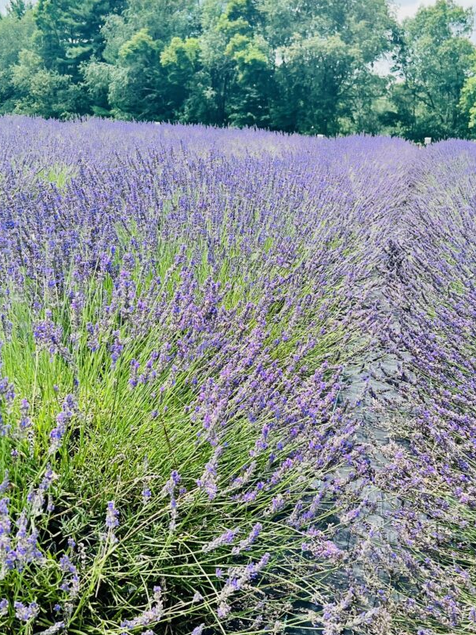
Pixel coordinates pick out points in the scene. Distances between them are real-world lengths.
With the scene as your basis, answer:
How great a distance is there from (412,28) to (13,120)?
101 feet

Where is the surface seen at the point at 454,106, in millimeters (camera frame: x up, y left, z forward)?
(11620, -11951, 30033)

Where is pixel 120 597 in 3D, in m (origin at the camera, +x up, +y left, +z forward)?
(-0.64, 0.27, 1.27)

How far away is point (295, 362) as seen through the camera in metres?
1.87

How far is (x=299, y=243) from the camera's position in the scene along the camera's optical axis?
2884 mm

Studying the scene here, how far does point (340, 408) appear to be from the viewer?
1.74 meters

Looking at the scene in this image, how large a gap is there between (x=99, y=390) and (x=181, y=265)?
0.84 metres

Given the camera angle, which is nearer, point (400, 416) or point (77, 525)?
point (77, 525)

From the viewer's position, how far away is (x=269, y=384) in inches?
69.9

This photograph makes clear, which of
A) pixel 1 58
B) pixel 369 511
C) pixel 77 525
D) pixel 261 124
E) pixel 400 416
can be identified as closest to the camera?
pixel 77 525

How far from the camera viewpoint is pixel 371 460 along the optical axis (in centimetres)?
207

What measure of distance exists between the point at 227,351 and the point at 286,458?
0.38m

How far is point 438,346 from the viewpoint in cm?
222

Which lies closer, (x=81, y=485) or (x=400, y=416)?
(x=81, y=485)

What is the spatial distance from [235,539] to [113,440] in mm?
412

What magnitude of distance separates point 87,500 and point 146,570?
0.21m

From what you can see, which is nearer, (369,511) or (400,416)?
(369,511)

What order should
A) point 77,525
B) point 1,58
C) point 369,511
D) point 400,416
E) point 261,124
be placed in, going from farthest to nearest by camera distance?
point 1,58, point 261,124, point 400,416, point 369,511, point 77,525

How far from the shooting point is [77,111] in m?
27.2

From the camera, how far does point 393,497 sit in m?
1.84

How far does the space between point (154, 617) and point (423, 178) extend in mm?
8439

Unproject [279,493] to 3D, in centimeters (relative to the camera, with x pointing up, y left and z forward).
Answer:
(-47, -11, 146)

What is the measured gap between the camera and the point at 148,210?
2.71 meters
